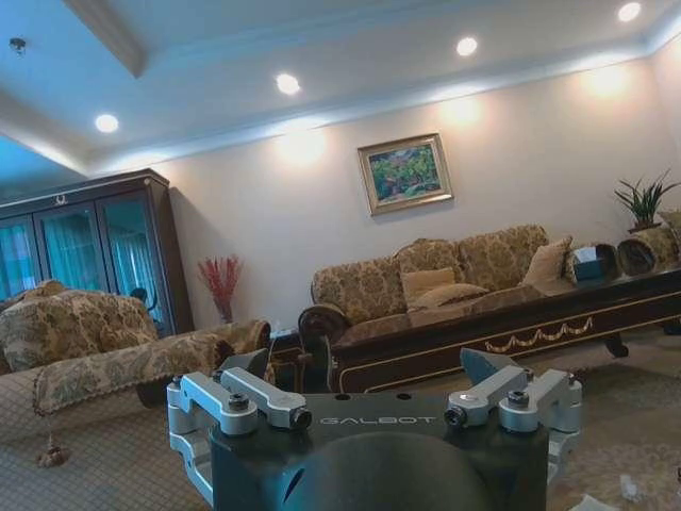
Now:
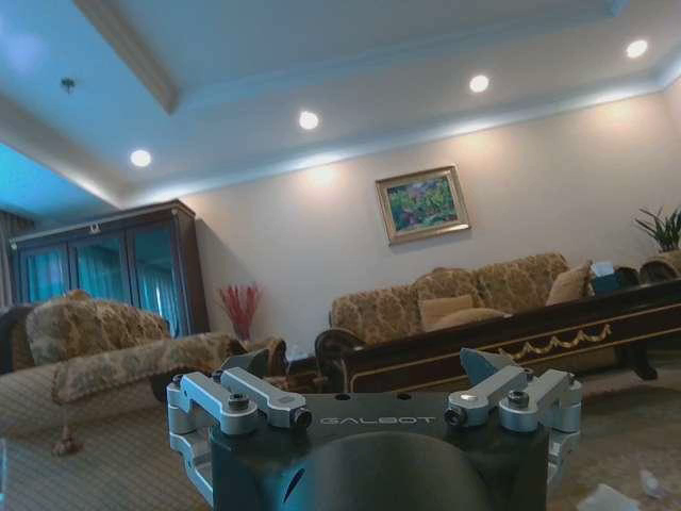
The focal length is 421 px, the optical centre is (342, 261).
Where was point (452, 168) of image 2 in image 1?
[436, 136]
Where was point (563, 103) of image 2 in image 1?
[550, 68]
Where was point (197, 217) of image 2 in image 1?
[171, 186]
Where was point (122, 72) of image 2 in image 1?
[81, 32]
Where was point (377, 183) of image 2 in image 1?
[359, 151]
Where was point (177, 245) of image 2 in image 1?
[151, 217]
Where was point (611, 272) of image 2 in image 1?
[593, 257]
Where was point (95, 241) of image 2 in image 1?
[62, 213]
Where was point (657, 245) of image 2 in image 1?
[633, 217]
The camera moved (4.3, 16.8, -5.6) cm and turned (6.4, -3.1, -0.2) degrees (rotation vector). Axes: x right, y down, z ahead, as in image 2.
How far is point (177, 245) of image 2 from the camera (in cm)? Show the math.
Same point in image 1: (151, 217)
Lens distortion: small
Without the rotation = (151, 217) rotated by (-6.4, 3.1, 0.2) degrees = (179, 264)
Shift in y = 264 - 245 = 19 px
Pixels from centre = 264 - 261 = 3 px
Depth = (focal length * move down - pixels from centre * move ahead) / shift = (421 * 16.8 - 3 * (-5.6)) / 19 = (7072.8 - (-16.8)) / 19 = 7089.6 / 19 = 373.1 cm
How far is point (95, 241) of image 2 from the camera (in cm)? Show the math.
Same point in image 1: (62, 213)
Lens distortion: small
Without the rotation = (62, 213) rotated by (-6.4, 3.1, 0.2) degrees = (95, 260)
Shift in y = 260 - 241 = 19 px
Pixels from centre = 260 - 261 = -1 px
Depth = (focal length * move down - pixels from centre * move ahead) / shift = (421 * 16.8 - (-1) * (-5.6)) / 19 = (7072.8 - 5.6) / 19 = 7067.2 / 19 = 372.0 cm
